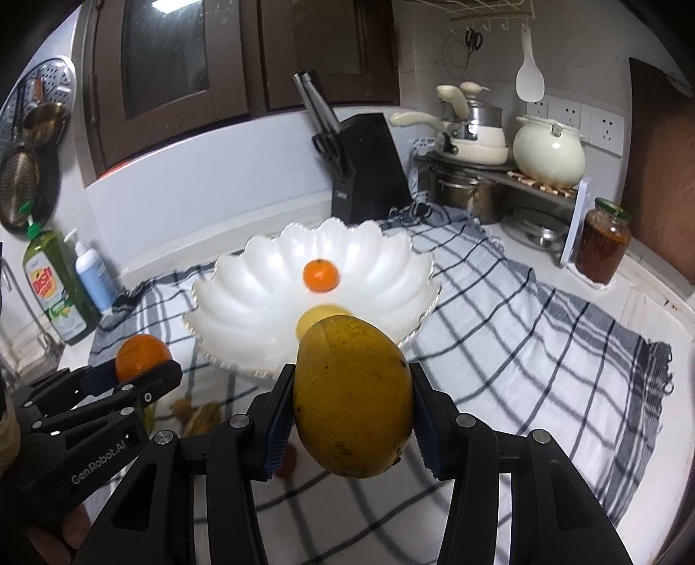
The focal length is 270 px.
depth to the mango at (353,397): 8.5 cm
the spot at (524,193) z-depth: 49.7 cm
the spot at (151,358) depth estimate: 12.9 cm
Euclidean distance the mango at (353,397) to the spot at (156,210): 53.5 cm
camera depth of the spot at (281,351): 28.4 cm
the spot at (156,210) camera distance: 40.0 cm
